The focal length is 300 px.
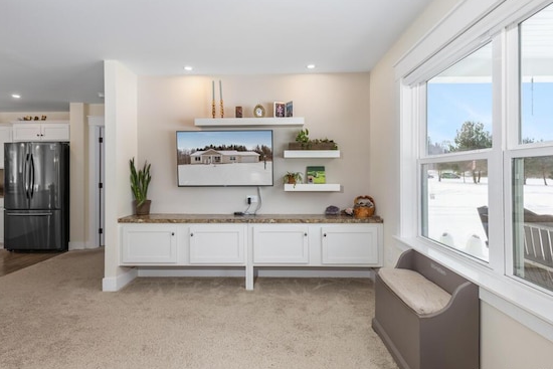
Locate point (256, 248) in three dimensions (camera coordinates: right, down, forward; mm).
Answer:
(-213, 679, 3157)

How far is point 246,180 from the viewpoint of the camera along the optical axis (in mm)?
3464

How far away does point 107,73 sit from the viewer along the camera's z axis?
310 centimetres

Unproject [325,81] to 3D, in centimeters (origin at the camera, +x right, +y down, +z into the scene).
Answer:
(57, -122, 360)

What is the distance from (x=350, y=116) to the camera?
360 cm

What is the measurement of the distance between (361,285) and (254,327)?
1487 mm

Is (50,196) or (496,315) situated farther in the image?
(50,196)

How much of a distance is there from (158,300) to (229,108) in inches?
88.8

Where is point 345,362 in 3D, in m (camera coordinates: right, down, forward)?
(0.43, 1.13, 1.92)

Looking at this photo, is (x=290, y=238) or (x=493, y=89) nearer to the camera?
(x=493, y=89)

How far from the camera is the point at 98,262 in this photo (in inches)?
162

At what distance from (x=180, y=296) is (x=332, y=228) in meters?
1.70

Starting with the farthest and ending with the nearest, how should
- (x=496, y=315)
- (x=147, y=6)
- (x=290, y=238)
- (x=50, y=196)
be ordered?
1. (x=50, y=196)
2. (x=290, y=238)
3. (x=147, y=6)
4. (x=496, y=315)

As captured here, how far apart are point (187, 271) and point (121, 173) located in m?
1.39

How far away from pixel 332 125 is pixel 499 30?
2.06 metres

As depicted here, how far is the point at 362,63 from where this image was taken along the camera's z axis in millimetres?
3337

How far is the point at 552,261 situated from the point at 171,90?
144 inches

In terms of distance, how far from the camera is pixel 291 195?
3.62 m

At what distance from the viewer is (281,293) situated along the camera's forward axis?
3.10 meters

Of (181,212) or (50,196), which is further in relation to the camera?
(50,196)

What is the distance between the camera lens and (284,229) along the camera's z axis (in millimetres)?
3169

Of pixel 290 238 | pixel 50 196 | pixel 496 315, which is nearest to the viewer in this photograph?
pixel 496 315

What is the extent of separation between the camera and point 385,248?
3.12 meters
